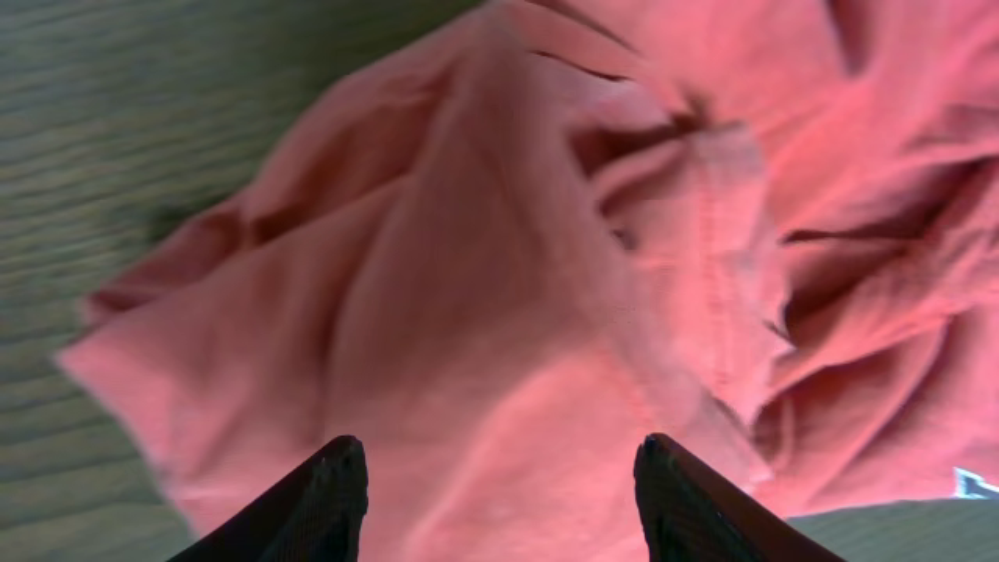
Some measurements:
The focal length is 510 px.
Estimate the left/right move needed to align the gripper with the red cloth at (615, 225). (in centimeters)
right: 3.2 centimeters
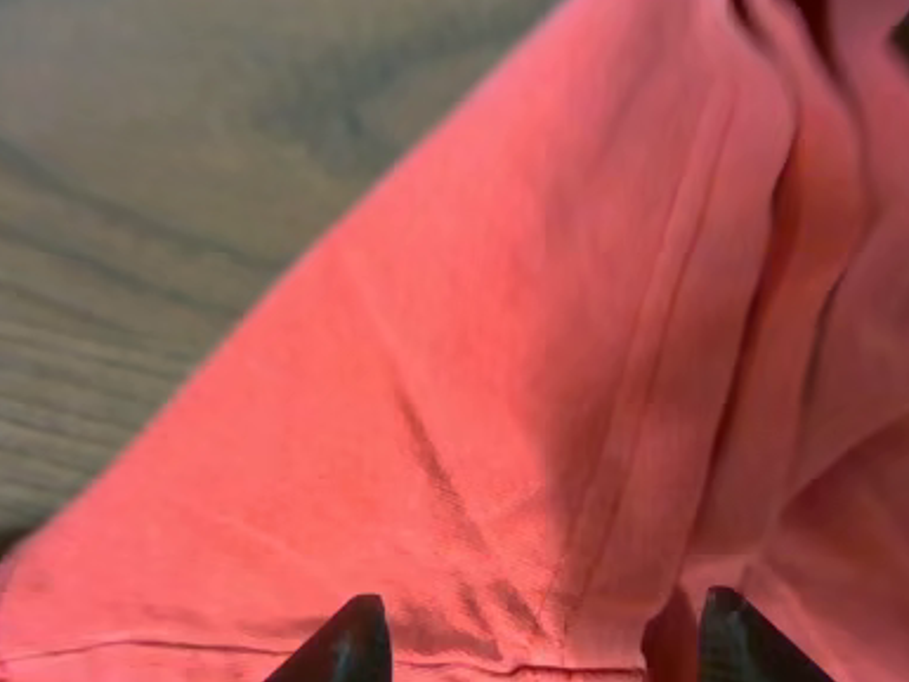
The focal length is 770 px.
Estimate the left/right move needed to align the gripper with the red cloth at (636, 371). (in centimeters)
right: 1.6 centimeters
